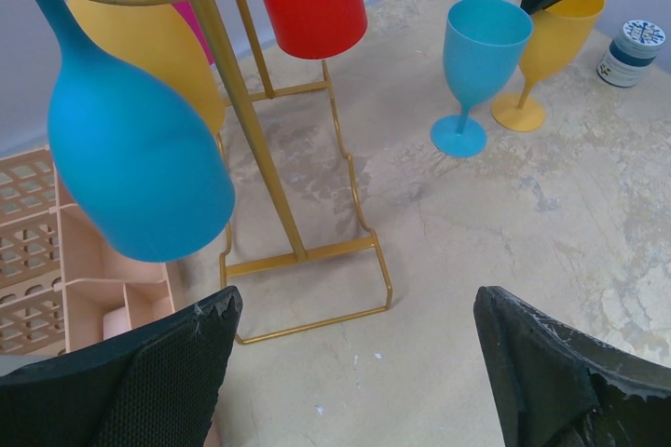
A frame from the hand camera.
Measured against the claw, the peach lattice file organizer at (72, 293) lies left.
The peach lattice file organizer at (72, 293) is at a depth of 318 millimetres.
